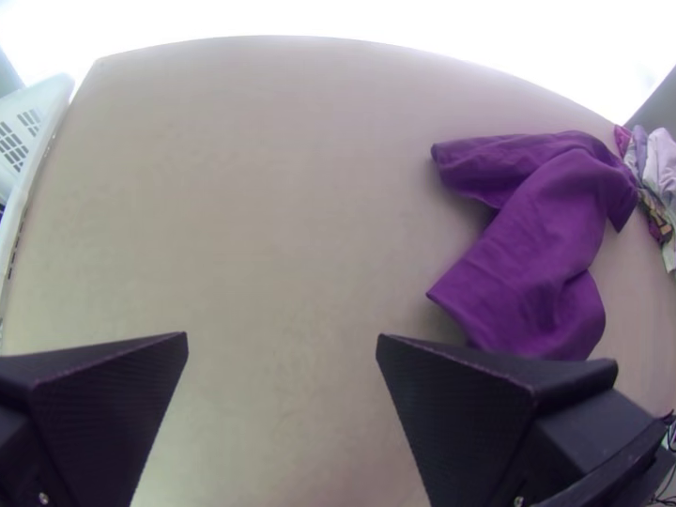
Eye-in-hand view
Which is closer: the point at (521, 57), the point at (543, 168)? the point at (543, 168)
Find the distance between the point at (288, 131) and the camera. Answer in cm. 33.1cm
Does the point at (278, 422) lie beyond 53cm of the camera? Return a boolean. false
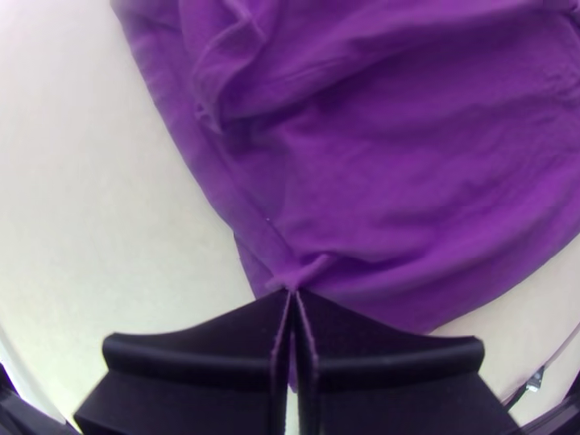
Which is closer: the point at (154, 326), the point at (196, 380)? the point at (196, 380)
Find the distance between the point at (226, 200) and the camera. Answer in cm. 13.2cm
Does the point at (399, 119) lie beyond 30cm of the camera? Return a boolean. false
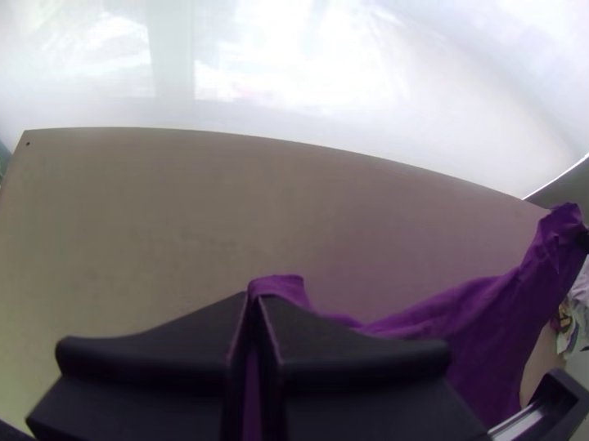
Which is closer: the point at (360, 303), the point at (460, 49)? the point at (360, 303)
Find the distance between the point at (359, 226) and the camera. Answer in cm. 33.8cm
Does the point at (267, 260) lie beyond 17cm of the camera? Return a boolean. true
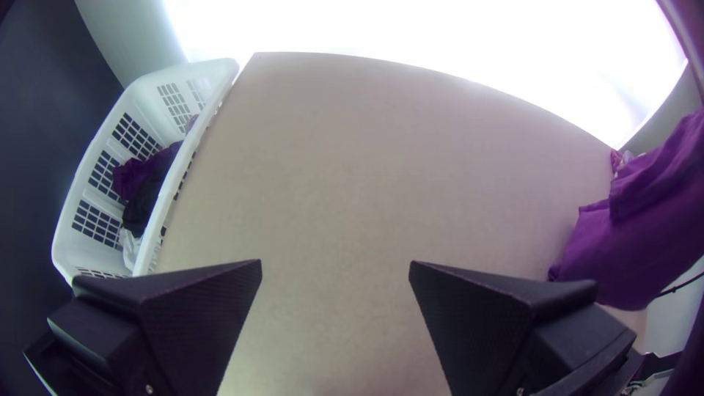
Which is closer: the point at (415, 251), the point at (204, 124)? the point at (415, 251)
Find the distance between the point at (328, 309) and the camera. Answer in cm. 28.1cm
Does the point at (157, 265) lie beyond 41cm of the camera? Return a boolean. false
